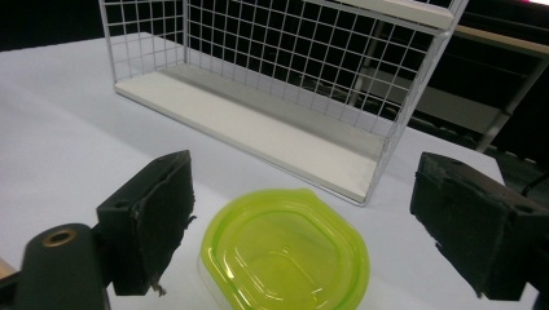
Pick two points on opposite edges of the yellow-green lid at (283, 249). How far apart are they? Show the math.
Real span ~ 10.9 cm
Edge pixels: (201, 249), (365, 249)
Apparent span = 365 - 201 = 164 px
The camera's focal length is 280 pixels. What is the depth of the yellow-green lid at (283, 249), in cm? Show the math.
Depth = focal length * real span / apparent span = 280 * 10.9 / 164 = 18.6 cm
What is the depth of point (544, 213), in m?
0.060
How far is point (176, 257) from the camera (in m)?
0.229
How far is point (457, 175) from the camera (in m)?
0.076
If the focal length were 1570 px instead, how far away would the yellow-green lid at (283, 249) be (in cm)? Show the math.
Depth = focal length * real span / apparent span = 1570 * 10.9 / 164 = 104.3 cm
